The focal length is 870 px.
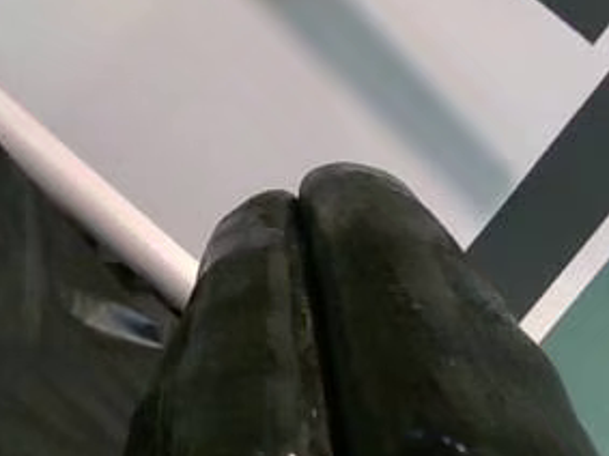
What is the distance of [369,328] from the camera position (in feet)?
0.217

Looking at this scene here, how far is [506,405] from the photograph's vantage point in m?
0.062

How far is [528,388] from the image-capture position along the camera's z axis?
6.5cm

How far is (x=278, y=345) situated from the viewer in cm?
6.7

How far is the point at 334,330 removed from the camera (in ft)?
0.223

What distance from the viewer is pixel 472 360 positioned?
64 mm
